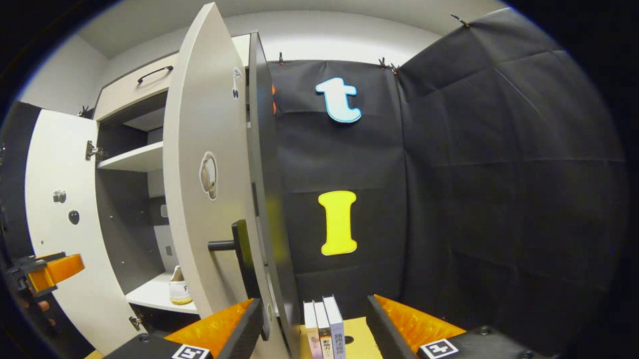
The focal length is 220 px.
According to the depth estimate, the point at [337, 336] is 435 millimetres from the camera.
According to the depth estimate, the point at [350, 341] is 592 millimetres from the camera.
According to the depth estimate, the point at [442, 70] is 675 millimetres from the camera.
